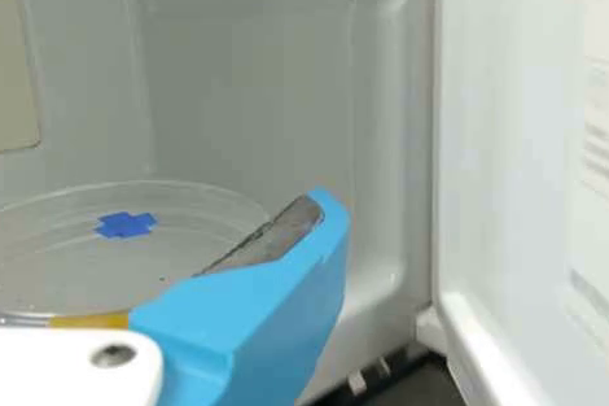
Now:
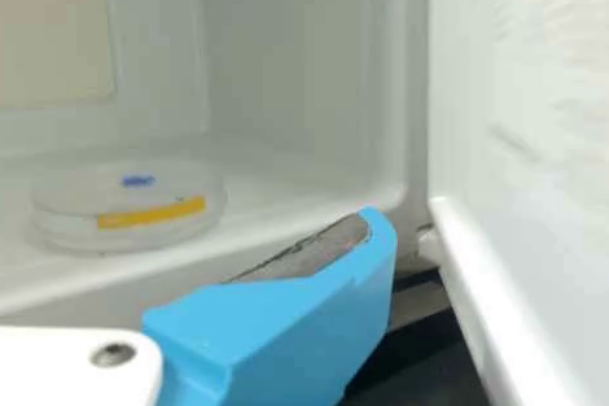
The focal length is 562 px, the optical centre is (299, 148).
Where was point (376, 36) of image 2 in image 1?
[363, 90]
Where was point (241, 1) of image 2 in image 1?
[190, 32]
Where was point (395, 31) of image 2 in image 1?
[389, 87]
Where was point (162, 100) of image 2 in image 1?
[99, 142]
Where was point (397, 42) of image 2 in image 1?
[391, 100]
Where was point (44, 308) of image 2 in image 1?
out of view
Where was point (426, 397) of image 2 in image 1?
out of view
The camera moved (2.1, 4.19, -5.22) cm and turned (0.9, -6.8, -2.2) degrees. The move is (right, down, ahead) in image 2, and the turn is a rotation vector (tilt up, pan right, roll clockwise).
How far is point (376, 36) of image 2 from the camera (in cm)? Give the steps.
In image 1: (363, 90)
Lens distortion: small
Corrected for the turn = (363, 90) rotated by (-0.9, 6.8, 2.2) degrees = (434, 102)
Parallax in y = 102 - 36 = 66 px
Pixels from centre = 102 - 148 = -46 px
Depth = (focal length · move down - pixels from centre · move ahead) / parallax = (562 · 4.19 - (-46) · (-5.22)) / 66 = (2354.78 - 240.12) / 66 = 2114.66 / 66 = 32.0 cm
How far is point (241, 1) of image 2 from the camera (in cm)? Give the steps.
In image 1: (190, 32)
Lens distortion: small
Corrected for the turn = (190, 32) rotated by (-0.9, 6.8, 2.2) degrees = (262, 40)
Parallax in y = 40 - 1 = 39 px
Pixels from centre = 40 - 148 = -108 px
Depth = (focal length · move down - pixels from centre · move ahead) / parallax = (562 · 4.19 - (-108) · (-5.22)) / 39 = (2354.78 - 563.76) / 39 = 1791.02 / 39 = 45.9 cm
